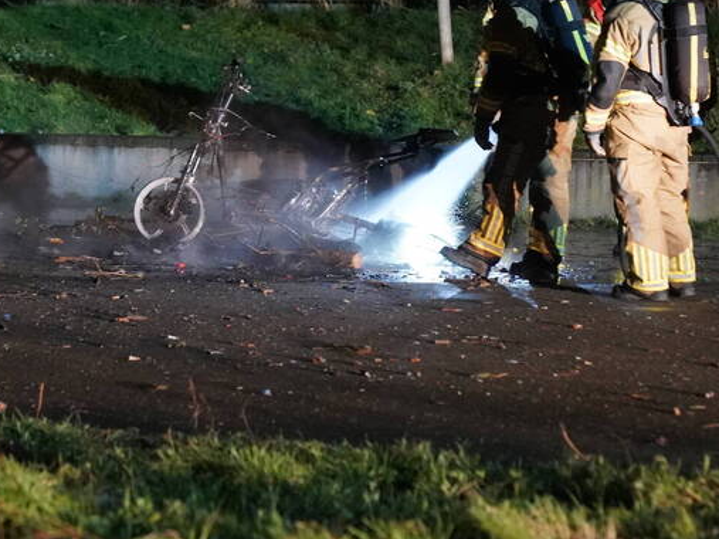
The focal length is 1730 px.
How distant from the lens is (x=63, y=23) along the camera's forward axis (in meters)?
20.5

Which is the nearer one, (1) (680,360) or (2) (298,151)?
(1) (680,360)

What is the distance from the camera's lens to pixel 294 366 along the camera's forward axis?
743 cm

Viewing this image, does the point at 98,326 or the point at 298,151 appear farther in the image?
the point at 298,151

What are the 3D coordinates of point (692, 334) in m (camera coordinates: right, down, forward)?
(1.62, 0.31, 8.55)

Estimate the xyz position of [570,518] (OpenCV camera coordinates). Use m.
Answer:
(0.54, 0.64, 4.53)

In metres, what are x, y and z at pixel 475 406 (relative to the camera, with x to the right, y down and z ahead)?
(0.44, 0.52, 6.68)

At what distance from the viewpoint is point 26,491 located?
459cm

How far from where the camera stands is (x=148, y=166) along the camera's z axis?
14.2 meters

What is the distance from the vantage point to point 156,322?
28.0ft

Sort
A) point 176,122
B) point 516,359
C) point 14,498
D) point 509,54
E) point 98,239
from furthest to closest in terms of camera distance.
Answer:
point 176,122 → point 98,239 → point 509,54 → point 516,359 → point 14,498

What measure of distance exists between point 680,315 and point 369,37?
11.0 m

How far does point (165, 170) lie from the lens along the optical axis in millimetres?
13483

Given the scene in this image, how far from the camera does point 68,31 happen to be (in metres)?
20.2

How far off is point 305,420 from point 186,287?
3.68 meters

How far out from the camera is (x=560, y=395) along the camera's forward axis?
6.94 meters

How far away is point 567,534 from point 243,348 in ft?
12.0

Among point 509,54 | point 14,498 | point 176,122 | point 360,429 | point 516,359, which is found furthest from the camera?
point 176,122

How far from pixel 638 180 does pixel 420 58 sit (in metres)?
9.29

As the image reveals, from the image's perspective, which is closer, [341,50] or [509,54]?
[509,54]

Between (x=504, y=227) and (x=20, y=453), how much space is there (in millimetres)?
5438

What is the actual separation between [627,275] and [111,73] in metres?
9.84

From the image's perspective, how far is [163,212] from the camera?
1190 centimetres
